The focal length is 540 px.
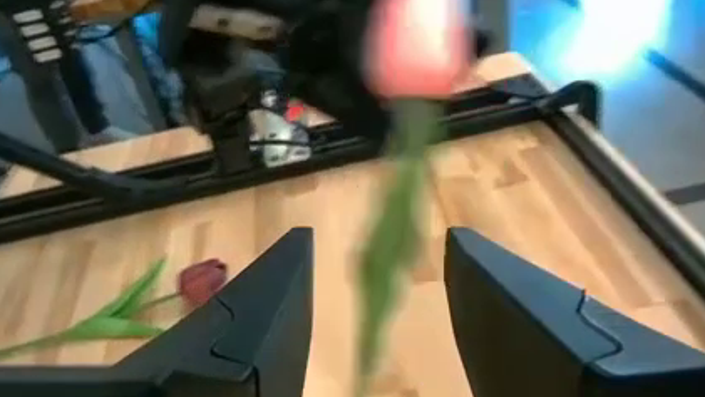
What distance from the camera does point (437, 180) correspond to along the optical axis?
1.935 feet

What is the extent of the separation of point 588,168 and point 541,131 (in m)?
0.08

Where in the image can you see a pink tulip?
(411, 34)

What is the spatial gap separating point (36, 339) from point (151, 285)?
0.375ft

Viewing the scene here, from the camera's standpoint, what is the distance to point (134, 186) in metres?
0.64

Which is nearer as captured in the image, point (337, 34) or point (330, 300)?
point (337, 34)

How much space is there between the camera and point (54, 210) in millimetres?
658

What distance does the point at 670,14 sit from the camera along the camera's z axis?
258.0cm

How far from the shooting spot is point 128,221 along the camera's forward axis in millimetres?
638

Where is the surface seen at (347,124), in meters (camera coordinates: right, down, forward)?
(-0.003, -0.036, 0.260)

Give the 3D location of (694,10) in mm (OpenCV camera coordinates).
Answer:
(1626, -894, 2548)

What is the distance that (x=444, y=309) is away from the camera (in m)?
0.47

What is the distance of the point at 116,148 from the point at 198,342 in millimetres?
786

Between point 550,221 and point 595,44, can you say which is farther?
point 595,44

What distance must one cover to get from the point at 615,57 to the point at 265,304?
8.674 ft

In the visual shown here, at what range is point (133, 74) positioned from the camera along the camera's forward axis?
1.63 m

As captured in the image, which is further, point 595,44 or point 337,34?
point 595,44

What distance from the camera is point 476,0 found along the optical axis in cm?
155.6
